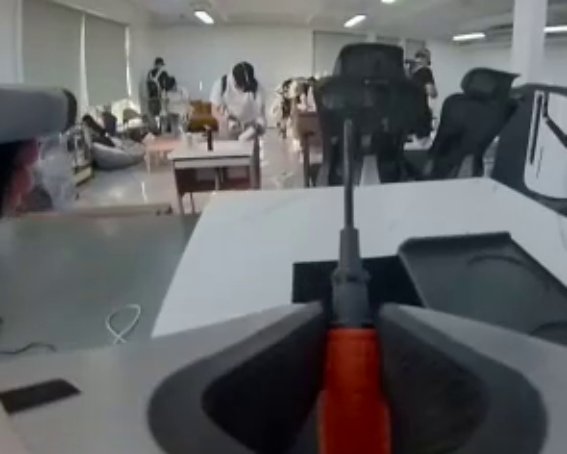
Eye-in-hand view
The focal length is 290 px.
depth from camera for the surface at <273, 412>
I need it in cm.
Its depth is about 9.3 cm.

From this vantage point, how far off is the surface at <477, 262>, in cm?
Its depth is about 26.0 cm.

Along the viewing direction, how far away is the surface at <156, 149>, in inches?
About 139.9 in from the camera.

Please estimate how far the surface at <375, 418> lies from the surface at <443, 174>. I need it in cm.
I'd say 167.1 cm.

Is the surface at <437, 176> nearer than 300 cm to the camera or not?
yes

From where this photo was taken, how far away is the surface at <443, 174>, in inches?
Somewhere near 58.2 in.

